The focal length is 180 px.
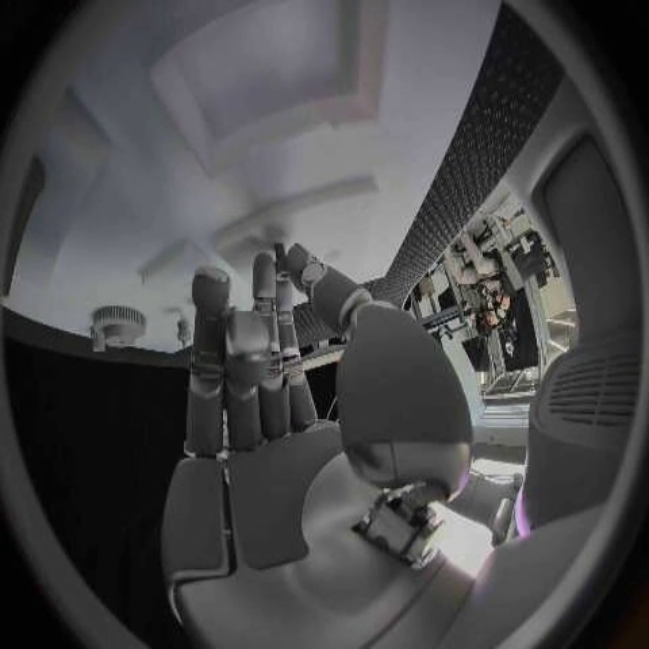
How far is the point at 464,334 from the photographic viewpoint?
2326 mm

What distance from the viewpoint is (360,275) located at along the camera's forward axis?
0.740 feet

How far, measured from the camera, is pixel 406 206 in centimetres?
12.5

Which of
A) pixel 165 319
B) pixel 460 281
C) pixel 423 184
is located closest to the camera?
pixel 423 184

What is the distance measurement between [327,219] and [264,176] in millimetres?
50

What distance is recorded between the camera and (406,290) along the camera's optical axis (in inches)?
14.42

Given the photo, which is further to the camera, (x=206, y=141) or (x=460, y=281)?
(x=460, y=281)

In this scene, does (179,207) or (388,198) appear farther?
(388,198)

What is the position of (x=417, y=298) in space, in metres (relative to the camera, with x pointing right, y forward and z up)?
(0.654, 1.112, 0.137)

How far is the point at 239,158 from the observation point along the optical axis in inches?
2.57

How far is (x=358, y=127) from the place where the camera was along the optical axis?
0.066 m

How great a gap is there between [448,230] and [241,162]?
0.231 meters

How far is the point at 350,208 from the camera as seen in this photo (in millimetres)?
113

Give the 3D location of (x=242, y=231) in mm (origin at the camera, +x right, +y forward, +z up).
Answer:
(-48, 101, 46)

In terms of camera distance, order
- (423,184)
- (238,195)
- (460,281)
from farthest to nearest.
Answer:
1. (460,281)
2. (423,184)
3. (238,195)

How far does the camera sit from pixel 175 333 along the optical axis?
0.202 m

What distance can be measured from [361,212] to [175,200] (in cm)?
11.8

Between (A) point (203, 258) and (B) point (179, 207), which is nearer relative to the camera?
(B) point (179, 207)

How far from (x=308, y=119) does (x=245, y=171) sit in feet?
0.117

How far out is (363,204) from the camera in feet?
0.368

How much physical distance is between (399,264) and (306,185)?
19.3 cm

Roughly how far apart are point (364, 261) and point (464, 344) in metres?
3.017

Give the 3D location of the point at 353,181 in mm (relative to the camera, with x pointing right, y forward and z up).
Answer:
(20, 95, 68)
